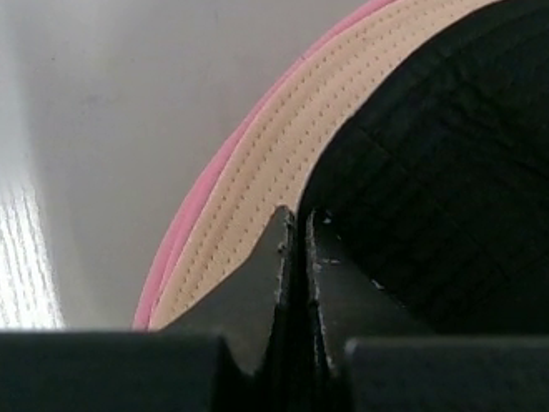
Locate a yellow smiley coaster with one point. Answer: Not in the image
Which of the two, the spot at pixel (202, 97) or the spot at pixel (348, 70), is further from the camera? Answer: The spot at pixel (202, 97)
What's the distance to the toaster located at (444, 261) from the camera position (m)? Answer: Not visible
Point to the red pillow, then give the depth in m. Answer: Not in frame
Estimate the distance from the camera to the beige brim located at (318, 112). Give it in m. Answer: 0.147 m
